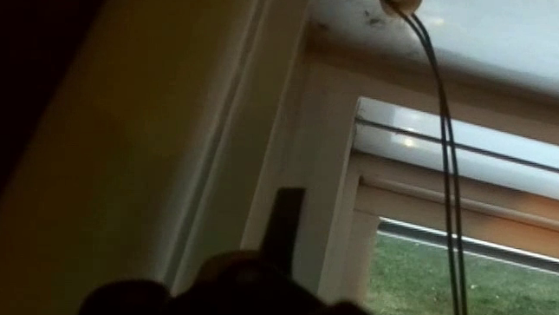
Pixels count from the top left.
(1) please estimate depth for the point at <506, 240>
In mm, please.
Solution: Depth: 305 mm.
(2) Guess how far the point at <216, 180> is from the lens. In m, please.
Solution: Depth: 0.190 m.
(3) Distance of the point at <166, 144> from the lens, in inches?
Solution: About 6.7 in.
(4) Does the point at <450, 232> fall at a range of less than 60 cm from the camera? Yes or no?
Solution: yes
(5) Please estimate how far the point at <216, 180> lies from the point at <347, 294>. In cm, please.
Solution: approx 12.9 cm
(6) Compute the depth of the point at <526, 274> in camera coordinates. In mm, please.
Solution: Its depth is about 326 mm.
